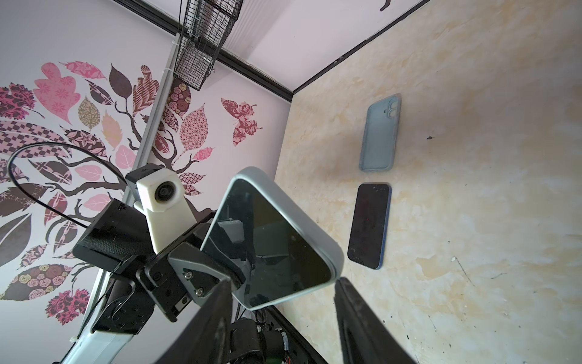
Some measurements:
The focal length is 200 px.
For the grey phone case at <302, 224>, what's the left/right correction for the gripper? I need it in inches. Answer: Just about 0.4 in to the right.
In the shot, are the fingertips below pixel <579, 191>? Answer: Yes.
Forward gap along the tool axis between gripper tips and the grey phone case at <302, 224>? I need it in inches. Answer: Approx. 0.6 in.
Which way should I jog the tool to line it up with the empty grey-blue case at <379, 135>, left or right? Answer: Right for the empty grey-blue case at <379, 135>.
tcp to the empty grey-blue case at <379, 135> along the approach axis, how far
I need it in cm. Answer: Close to 35.7 cm.
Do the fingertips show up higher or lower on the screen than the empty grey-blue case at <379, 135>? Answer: The fingertips are lower in the picture.
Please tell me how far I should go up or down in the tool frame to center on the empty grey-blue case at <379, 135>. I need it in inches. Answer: It's 1.6 in down in the gripper's frame.
